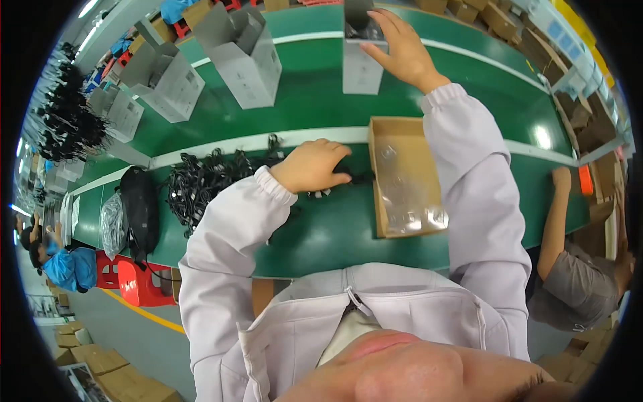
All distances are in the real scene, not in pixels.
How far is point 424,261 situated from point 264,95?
0.582 metres

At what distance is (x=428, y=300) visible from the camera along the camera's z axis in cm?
15.8

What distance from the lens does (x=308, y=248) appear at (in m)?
0.432

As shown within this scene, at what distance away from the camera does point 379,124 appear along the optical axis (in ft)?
1.261

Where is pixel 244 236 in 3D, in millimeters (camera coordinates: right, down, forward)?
(-103, 39, 237)

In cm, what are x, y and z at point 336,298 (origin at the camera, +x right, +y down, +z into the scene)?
(0.9, 9.7, 19.8)

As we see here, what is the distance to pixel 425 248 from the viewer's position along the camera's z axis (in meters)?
0.468

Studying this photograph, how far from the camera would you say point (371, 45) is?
0.224 metres

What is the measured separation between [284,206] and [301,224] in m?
0.170

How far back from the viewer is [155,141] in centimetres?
50.4

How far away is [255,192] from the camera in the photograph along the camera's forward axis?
24.3 cm

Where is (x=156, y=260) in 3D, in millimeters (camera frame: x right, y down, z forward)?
(-511, 164, 435)

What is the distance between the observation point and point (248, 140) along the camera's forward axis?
1.531 ft

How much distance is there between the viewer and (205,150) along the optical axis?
18.41 inches

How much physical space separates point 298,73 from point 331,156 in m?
0.414

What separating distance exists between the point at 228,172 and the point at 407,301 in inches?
15.34

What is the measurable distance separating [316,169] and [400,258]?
31.1 cm
